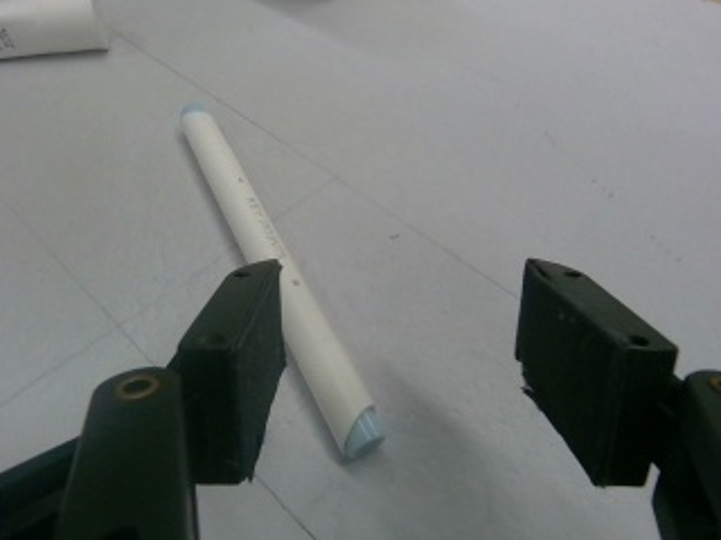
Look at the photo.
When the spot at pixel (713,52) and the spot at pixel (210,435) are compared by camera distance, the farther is the spot at pixel (713,52).
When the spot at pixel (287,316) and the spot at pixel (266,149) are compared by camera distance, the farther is the spot at pixel (266,149).
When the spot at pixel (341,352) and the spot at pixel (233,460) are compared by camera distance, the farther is the spot at pixel (341,352).
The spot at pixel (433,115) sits 21.6 cm from the camera.
